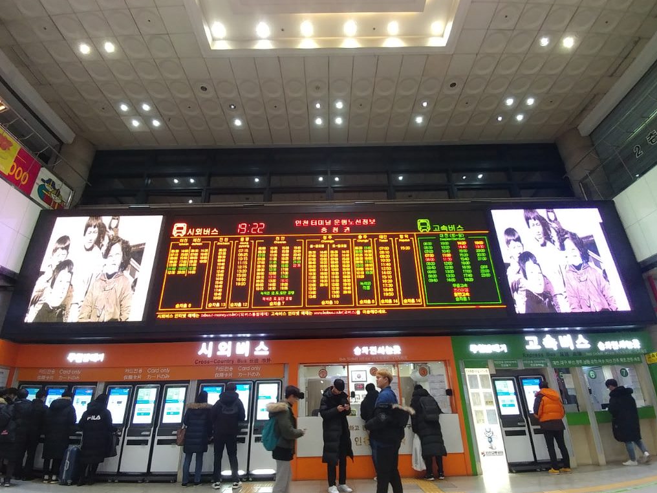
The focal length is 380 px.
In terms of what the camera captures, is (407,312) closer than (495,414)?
Yes

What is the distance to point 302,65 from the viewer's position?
8.51 metres

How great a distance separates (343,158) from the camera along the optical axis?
10.9m

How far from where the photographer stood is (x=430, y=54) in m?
8.23

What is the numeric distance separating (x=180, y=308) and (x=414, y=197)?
22.4ft

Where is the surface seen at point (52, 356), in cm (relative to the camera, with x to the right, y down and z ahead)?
(-556, 221, 776)

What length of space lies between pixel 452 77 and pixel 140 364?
30.2 ft

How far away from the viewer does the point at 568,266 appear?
797 cm

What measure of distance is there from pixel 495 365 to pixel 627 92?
749cm

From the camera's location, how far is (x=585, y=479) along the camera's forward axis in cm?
576

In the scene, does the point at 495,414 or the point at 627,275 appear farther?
the point at 495,414

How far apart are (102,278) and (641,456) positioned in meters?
11.0

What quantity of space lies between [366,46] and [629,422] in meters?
8.69

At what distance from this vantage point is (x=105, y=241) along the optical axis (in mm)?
8182

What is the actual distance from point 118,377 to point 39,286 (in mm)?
2476

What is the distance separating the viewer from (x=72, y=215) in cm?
854

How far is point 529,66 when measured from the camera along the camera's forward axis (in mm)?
8672

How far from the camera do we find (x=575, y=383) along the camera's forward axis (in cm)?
759

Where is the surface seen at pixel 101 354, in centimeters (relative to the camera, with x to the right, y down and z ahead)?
(-452, 216, 766)

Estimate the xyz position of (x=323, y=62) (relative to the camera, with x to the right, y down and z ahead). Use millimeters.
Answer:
(-105, -4086, 8425)
